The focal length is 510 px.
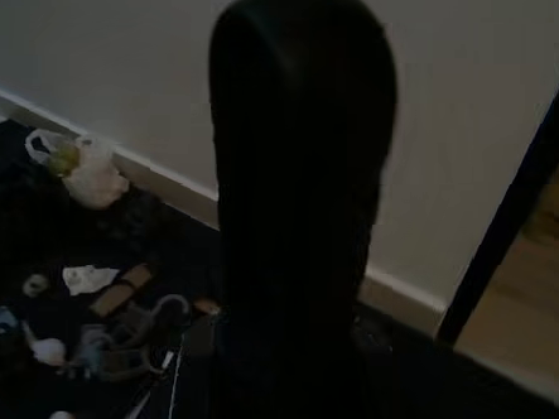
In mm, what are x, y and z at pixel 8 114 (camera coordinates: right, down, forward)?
(-674, -237, 1218)

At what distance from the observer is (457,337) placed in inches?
32.13

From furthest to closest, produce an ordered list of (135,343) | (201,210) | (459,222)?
(201,210) → (135,343) → (459,222)

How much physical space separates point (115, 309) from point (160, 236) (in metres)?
0.17

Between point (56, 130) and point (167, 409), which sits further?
point (56, 130)

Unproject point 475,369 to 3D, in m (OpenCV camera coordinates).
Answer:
(0.299, 0.248, 0.806)

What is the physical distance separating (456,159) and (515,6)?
0.595 feet

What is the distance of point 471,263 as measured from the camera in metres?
0.70

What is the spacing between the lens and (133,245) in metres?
0.94

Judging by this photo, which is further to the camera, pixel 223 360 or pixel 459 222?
pixel 459 222

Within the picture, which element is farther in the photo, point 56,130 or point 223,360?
point 56,130

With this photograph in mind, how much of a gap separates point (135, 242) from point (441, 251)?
540 millimetres

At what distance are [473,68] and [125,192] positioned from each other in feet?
2.42

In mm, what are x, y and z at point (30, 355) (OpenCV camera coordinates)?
(-411, 241, 793)

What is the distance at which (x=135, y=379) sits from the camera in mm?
780

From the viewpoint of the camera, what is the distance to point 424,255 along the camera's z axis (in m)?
0.74

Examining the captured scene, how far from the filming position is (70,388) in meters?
0.77

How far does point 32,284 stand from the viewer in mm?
883

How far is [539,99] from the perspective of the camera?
51.2cm

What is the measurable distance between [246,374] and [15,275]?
3.192ft

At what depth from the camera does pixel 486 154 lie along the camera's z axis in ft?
1.92

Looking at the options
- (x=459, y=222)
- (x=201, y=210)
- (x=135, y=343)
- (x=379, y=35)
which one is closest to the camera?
(x=379, y=35)

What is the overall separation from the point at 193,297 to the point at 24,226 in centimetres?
35.3
